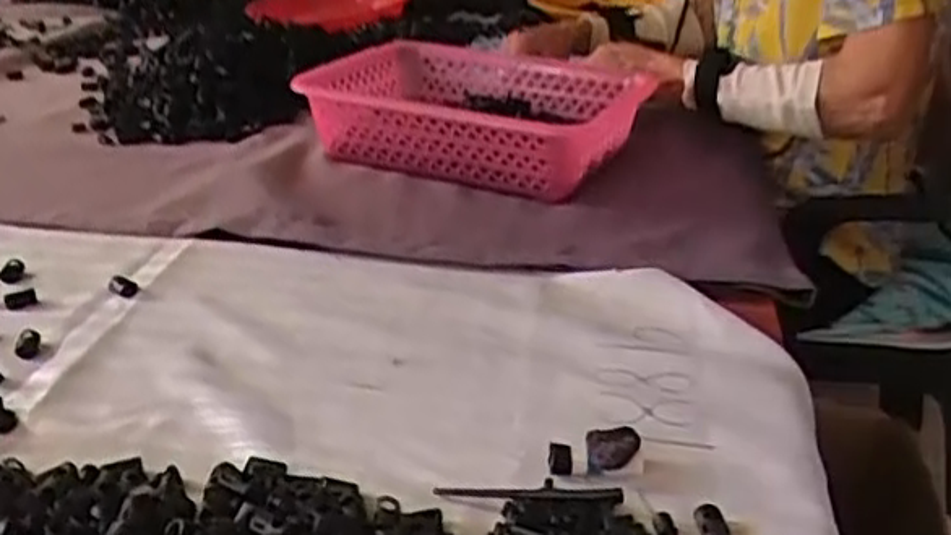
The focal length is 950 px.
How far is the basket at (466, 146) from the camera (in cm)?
77.7
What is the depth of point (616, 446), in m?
0.47
